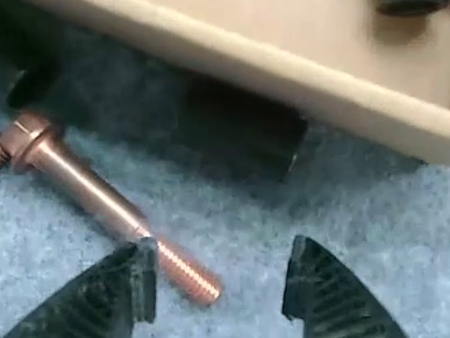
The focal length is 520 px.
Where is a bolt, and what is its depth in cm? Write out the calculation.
Position in the image: (30, 140)
Opposite edges: (10, 125), (204, 305)
Size in the image = √((204 - 10)² + (305 - 125)²) = 265 px
Actual size ≈ 7.3 cm
Depth = focal length · actual size / size in the image = 520 · 7.3 / 265 = 14.3 cm
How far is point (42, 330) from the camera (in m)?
0.092
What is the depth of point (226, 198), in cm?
15.3
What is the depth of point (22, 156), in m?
0.145
